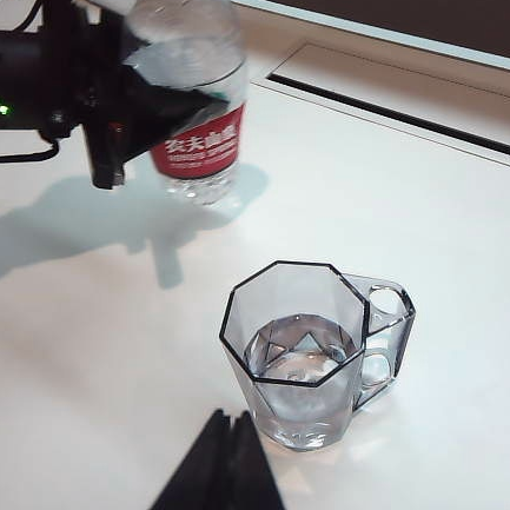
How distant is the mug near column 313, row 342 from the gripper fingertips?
27.2 centimeters
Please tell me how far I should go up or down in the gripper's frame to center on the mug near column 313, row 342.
17.5 centimeters down
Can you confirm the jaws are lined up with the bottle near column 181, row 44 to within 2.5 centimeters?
No
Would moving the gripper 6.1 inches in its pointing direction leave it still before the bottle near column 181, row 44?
Yes
